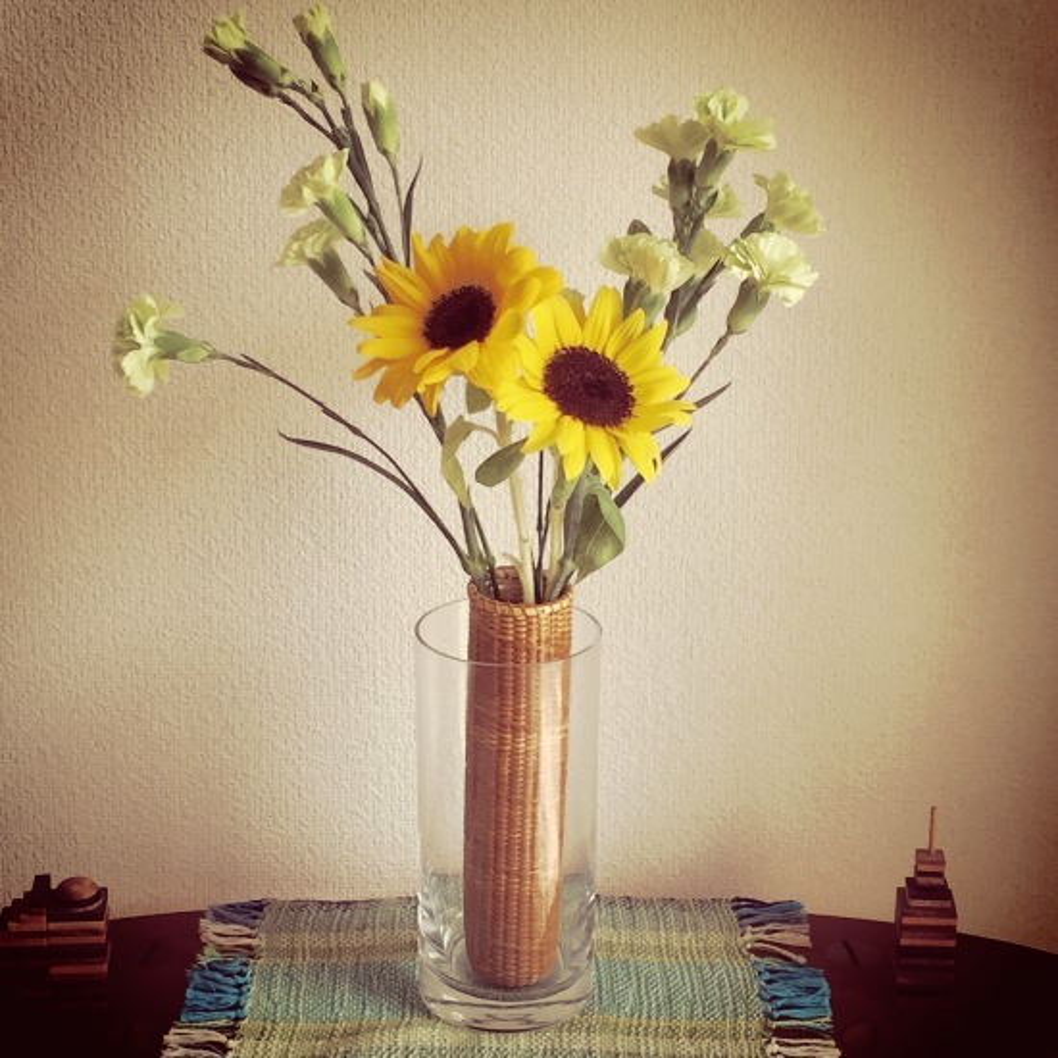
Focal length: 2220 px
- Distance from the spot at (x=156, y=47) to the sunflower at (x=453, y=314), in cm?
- roughly 29.6 cm
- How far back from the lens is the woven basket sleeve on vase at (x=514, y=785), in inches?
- 51.0 in or so.
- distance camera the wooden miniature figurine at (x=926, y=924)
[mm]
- 1379 mm.
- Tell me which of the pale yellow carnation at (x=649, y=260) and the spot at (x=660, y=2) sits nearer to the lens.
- Pretty sure it's the pale yellow carnation at (x=649, y=260).
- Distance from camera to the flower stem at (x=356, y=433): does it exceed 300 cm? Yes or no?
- No
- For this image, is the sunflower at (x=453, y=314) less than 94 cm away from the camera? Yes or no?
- No
